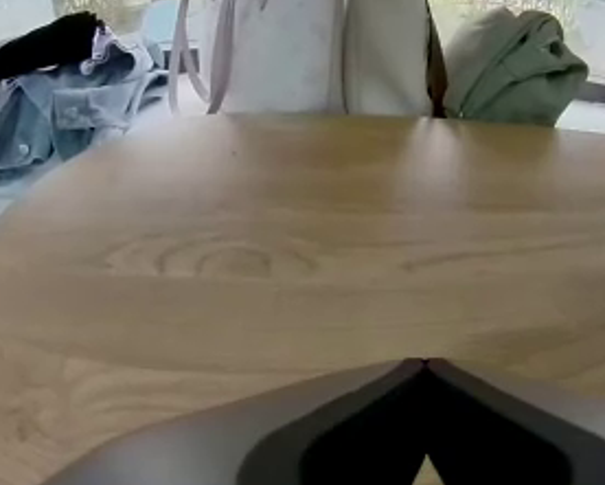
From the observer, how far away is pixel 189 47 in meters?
0.467

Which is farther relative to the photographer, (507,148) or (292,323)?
(507,148)

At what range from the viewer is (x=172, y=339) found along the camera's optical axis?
0.175 m

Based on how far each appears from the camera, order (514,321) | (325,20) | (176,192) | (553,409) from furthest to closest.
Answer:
1. (325,20)
2. (176,192)
3. (514,321)
4. (553,409)

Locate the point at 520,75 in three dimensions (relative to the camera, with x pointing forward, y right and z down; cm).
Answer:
(27.3, 22.6, -18.1)

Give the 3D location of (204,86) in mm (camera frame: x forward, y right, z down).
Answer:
(462, -149, -216)

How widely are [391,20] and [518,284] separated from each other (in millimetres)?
279

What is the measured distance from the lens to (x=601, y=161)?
24.8 centimetres

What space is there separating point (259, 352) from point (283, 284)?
0.137ft

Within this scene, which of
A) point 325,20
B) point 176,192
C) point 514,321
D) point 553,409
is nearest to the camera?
point 553,409

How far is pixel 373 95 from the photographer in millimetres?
356

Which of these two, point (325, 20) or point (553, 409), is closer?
point (553, 409)

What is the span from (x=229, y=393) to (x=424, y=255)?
0.425 feet

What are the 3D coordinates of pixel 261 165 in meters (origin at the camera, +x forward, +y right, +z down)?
(0.282, -0.035, -0.063)

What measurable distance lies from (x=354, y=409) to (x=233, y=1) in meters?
0.407

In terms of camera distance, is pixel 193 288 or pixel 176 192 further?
pixel 176 192

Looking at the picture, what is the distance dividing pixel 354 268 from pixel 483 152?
18.9 centimetres

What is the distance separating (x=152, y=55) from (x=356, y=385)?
659 mm

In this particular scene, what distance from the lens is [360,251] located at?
0.203 meters

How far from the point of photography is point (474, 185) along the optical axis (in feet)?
0.784

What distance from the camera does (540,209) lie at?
0.685 feet

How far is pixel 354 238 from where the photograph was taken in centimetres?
21.2

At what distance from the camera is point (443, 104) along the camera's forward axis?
0.345 meters
